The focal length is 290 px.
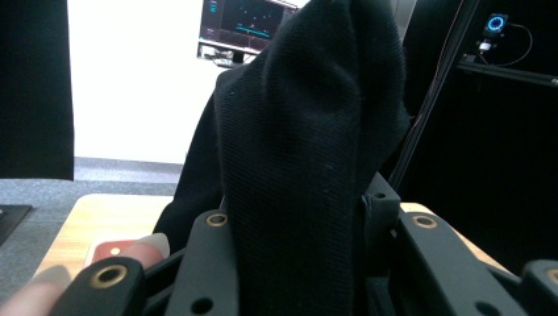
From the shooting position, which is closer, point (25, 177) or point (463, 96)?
point (25, 177)

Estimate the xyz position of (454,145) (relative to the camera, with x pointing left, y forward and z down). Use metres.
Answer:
(-0.913, 1.475, -0.066)

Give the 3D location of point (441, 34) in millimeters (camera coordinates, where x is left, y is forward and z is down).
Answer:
(-832, 1450, -631)

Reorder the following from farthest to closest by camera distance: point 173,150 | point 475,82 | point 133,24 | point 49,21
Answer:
point 173,150
point 133,24
point 475,82
point 49,21

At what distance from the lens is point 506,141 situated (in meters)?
1.244

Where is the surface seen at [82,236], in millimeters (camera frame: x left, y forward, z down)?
(288, 415, 115)

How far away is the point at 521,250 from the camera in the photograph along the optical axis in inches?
45.30

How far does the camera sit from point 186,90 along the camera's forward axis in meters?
1.823

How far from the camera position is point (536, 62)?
1.171 metres

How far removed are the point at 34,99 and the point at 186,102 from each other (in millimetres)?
845

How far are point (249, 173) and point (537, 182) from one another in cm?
148.5

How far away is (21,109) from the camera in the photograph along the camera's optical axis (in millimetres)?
1090

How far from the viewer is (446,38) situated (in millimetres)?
1435

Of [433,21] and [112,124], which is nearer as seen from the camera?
[433,21]

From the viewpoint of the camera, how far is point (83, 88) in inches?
63.24

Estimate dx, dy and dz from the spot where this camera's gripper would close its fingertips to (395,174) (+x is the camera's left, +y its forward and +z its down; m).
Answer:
(-0.710, 1.649, 0.093)

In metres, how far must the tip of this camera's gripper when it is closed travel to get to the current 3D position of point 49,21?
1.345

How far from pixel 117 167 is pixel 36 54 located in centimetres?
87.8

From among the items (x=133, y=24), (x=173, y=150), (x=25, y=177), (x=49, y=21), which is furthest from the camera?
(x=173, y=150)

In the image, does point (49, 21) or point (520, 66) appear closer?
point (49, 21)

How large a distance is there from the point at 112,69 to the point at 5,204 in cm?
84.2

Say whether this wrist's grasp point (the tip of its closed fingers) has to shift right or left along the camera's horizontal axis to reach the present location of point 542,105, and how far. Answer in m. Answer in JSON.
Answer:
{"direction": "right", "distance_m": 1.033}

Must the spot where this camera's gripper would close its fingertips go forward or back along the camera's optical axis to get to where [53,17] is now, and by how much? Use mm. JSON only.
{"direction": "forward", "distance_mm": 919}

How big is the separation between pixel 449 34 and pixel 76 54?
1.945 meters

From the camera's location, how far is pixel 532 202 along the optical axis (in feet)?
3.715

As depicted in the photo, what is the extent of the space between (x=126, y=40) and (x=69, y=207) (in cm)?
93.6

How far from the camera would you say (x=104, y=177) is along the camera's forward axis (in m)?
1.665
